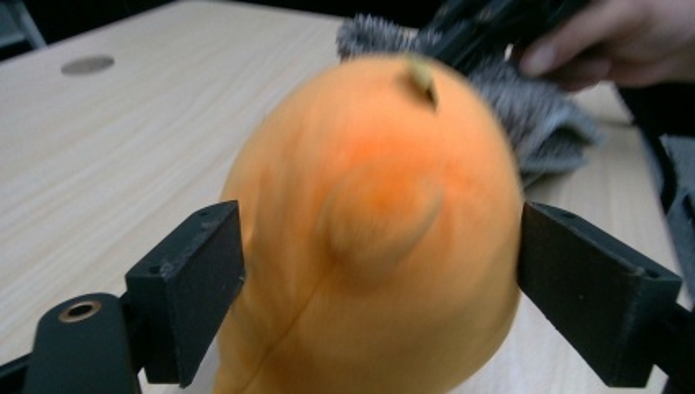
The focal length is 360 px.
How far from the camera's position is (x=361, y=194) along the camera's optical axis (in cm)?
9.8

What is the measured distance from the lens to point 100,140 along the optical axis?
10.74 inches

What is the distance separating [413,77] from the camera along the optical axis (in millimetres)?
98

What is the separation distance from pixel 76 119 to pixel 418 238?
0.327m

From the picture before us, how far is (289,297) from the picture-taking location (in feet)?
0.299

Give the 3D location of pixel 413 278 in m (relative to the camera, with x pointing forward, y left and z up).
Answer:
(0.084, -0.016, -0.019)

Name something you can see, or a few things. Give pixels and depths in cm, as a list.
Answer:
- small tag (425, 77): 9.7 cm

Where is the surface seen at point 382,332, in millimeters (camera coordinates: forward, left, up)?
(87, -9, -33)

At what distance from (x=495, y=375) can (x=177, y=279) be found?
14.2cm

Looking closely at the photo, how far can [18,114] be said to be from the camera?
11.78 inches

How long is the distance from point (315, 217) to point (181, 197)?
0.516 feet

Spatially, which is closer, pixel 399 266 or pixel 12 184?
pixel 399 266

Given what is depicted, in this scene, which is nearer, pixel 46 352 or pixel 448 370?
pixel 46 352

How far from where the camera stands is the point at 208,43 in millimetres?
415

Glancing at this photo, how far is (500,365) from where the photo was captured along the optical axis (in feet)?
0.505

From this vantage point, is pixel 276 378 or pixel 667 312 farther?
pixel 276 378

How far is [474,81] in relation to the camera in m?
0.176

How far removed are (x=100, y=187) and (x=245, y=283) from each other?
0.193 metres
